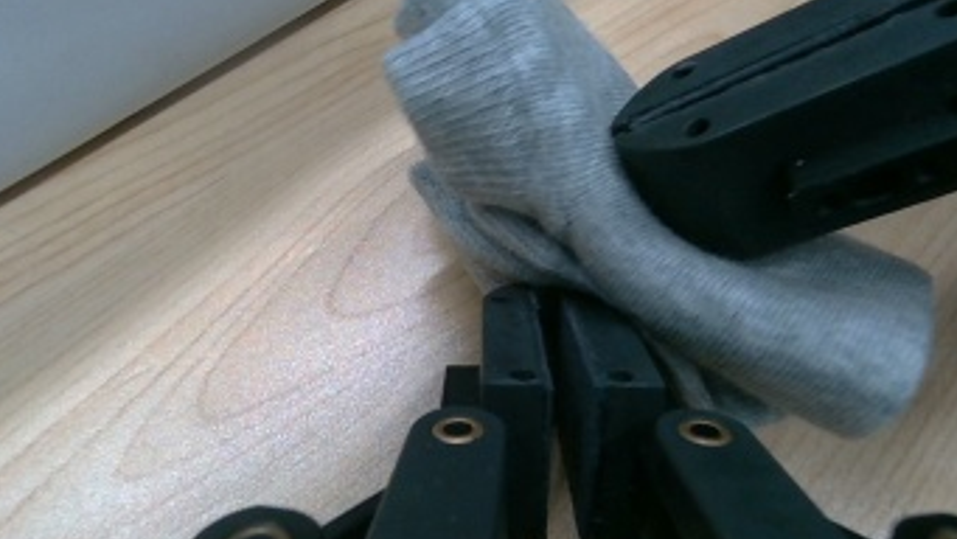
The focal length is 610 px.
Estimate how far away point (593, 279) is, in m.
0.079
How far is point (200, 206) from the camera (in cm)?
13.0
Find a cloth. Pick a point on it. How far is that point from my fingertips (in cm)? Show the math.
Where the fingertips would meet: at (537, 341), depth ≈ 11.4 cm
Cloth: at (790, 332), depth ≈ 7.5 cm
Forward = object depth − fingertip depth = 7.5 − 11.4 = -3.9 cm
Right of the fingertips ≈ 2.8 cm
Down from the fingertips ≈ -0.4 cm
Total distance = √(forward² + right² + down²) = √((-3.9)² + 2.8² + (-0.4)²) = 4.8 cm
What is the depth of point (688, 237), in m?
0.083
